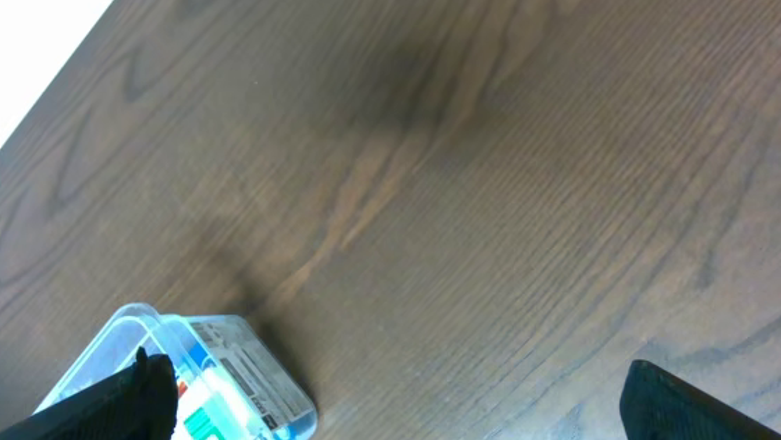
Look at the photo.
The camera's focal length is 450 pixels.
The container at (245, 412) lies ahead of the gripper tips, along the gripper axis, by 12.9 centimeters.
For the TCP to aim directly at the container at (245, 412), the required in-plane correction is 9.3 centimeters left and 14.3 centimeters down.
